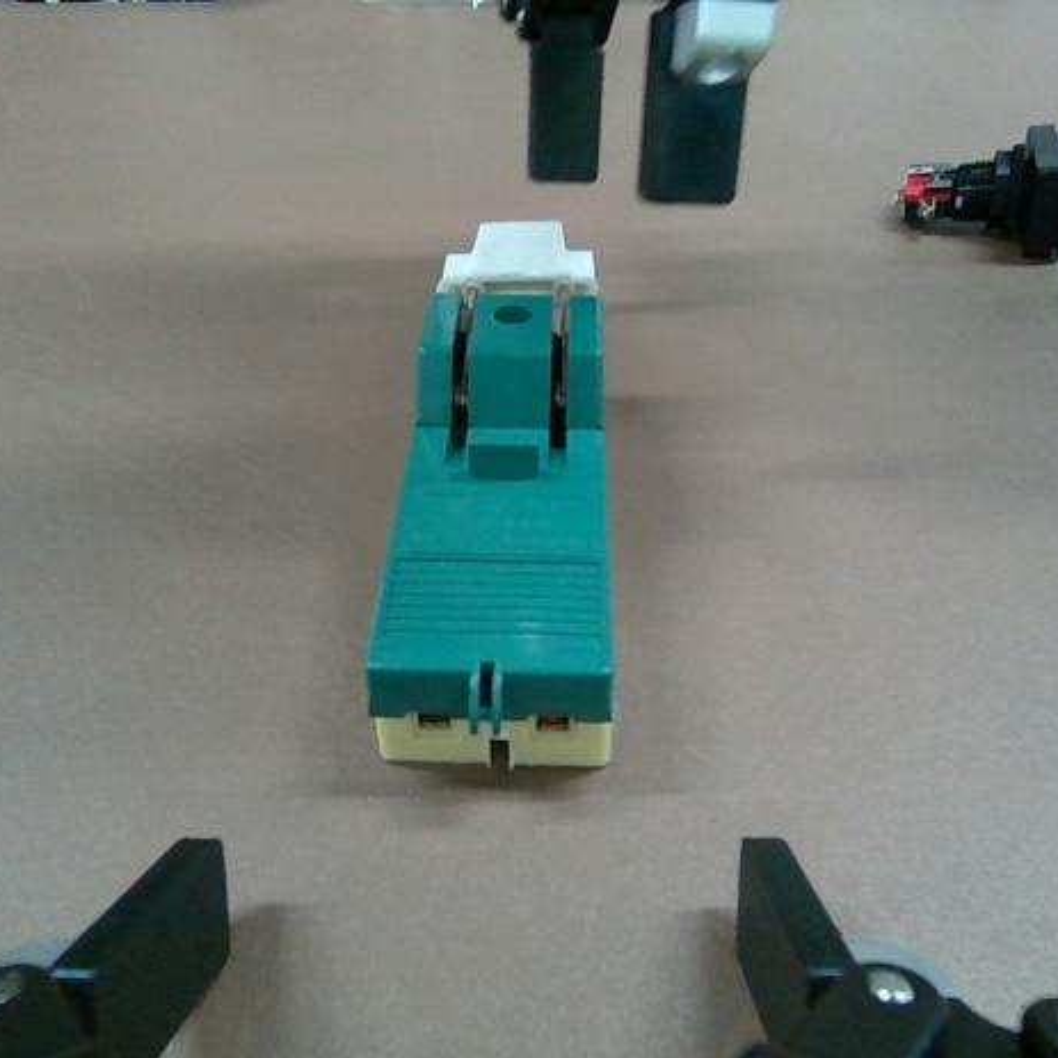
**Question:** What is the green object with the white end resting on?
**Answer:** A flat brownish-grey surface

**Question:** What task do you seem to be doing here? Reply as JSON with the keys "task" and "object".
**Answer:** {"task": "handling or picking up an object", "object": "green electrical-switch-like device"}

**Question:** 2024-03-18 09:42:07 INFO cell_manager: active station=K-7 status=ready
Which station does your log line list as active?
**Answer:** K-7

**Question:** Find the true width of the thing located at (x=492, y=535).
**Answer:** 4.2 centimeters

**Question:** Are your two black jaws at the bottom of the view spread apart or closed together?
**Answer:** Spread apart

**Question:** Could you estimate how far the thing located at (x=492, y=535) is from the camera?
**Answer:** 17.3 centimeters

